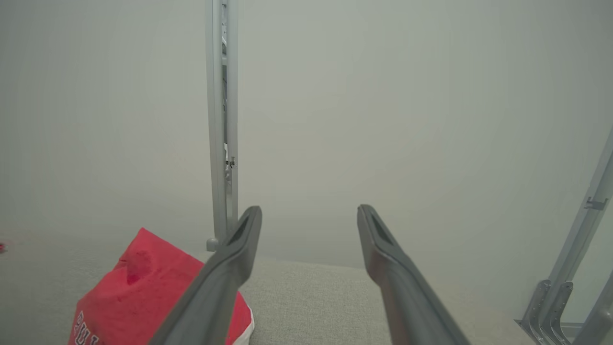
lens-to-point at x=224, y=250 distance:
0.082 meters
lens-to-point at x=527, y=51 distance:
0.506 meters
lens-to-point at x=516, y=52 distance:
0.509 meters
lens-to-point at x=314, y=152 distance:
0.622 meters
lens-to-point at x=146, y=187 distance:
0.683 meters
